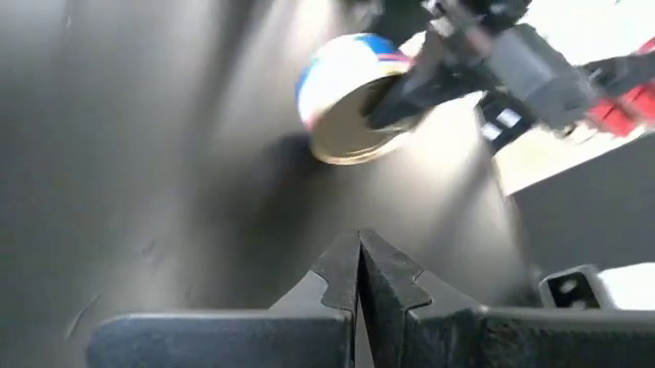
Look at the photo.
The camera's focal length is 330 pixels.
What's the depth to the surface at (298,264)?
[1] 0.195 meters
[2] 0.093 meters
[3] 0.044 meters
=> 1
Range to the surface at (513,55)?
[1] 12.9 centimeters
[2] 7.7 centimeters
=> 1
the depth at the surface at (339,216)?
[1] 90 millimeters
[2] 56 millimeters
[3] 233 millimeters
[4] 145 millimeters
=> 3
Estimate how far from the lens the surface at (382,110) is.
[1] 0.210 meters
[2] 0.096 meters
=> 1
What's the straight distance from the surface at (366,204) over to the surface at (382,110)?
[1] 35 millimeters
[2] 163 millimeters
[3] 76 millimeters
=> 3
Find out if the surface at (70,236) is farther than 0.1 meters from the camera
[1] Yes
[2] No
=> 1
